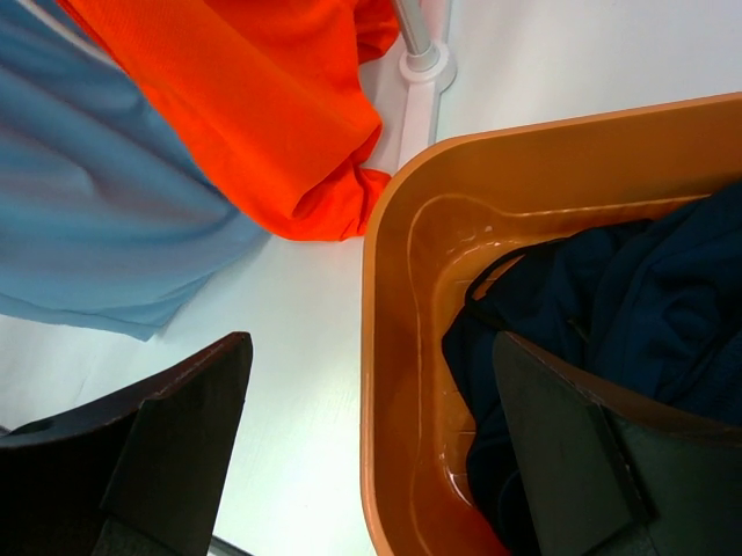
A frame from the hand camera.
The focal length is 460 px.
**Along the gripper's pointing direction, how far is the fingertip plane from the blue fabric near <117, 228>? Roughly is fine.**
The forward offset of the blue fabric near <117, 228> from the gripper's fingertips along the gripper's pointing direction is 0.19 meters.

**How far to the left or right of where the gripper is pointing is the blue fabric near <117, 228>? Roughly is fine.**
Relative to the jaws, the side-to-side position of the blue fabric near <117, 228> is 0.21 meters left.

